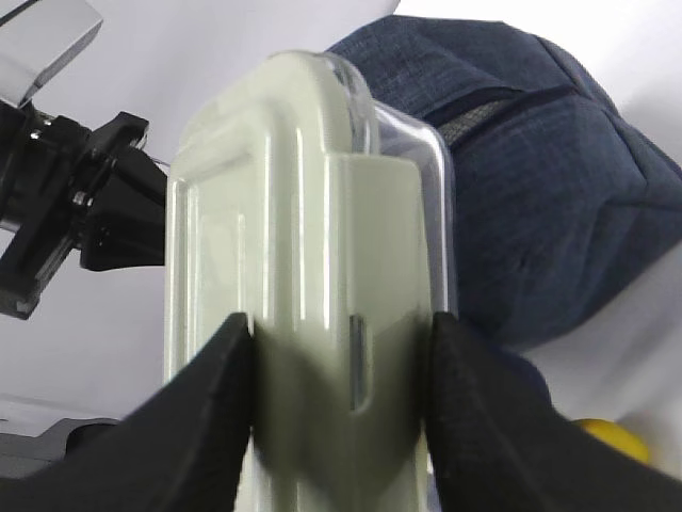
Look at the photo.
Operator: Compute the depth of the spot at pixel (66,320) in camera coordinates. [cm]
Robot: 78.1 cm
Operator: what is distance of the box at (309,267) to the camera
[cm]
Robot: 8.7 cm
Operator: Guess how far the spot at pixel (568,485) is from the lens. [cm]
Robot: 5.9 cm
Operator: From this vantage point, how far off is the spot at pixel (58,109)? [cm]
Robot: 60.1 cm
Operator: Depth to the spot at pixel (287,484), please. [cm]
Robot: 9.5 cm
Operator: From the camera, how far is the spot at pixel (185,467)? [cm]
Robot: 6.4 cm
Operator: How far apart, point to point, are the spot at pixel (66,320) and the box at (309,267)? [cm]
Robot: 81.1 cm
